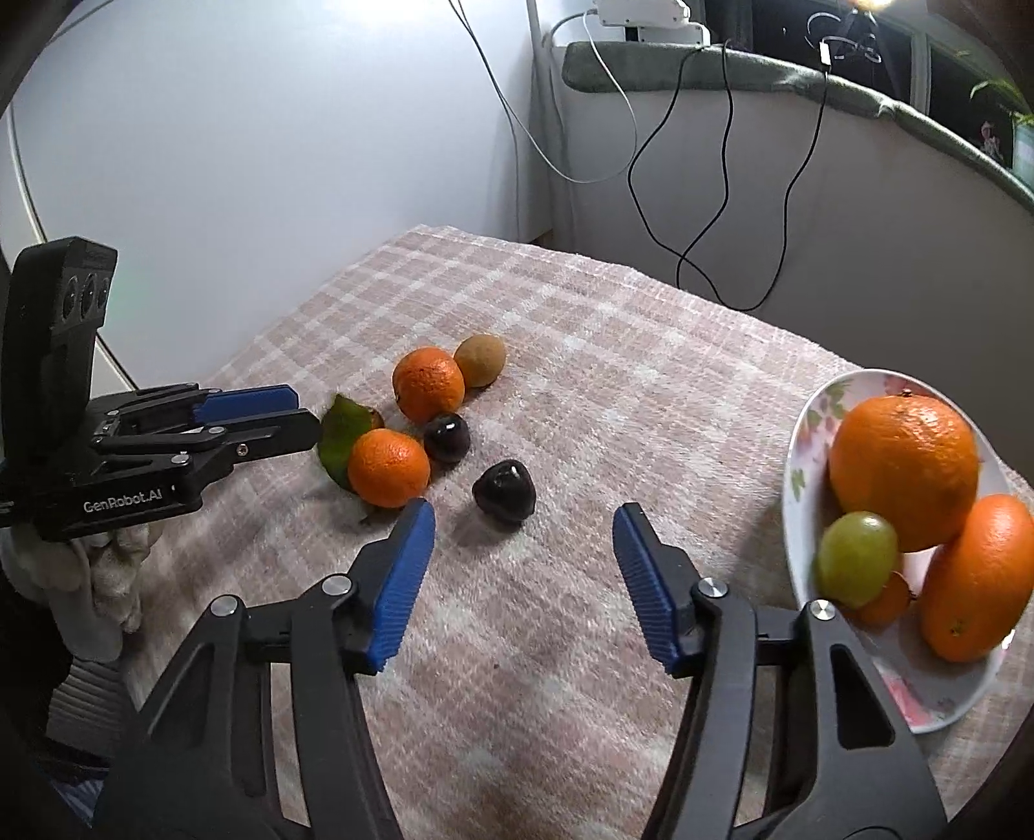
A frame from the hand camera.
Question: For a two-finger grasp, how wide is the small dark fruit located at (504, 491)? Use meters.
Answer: 0.024 meters

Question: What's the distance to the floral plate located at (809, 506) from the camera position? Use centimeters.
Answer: 12.0 centimeters

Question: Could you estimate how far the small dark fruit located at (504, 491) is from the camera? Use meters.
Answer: 0.153 meters

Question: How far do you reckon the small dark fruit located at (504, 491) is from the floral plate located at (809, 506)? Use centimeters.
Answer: 12.2 centimeters

